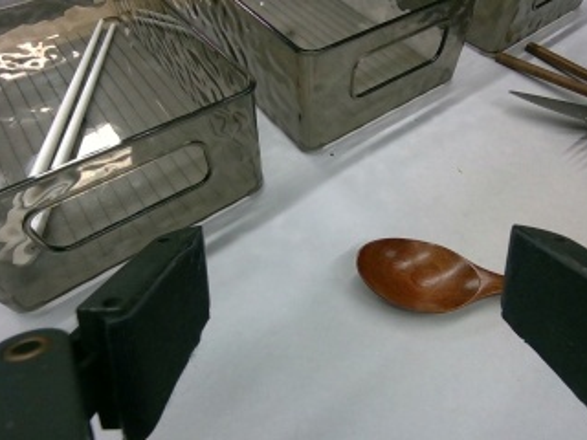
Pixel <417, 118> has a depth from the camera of 11.4 in.
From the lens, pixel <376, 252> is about 8.0 in away.
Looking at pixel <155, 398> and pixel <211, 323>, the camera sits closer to pixel <155, 398>.
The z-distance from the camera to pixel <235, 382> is 7.5 in.
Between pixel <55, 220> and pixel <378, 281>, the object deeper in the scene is pixel <55, 220>.
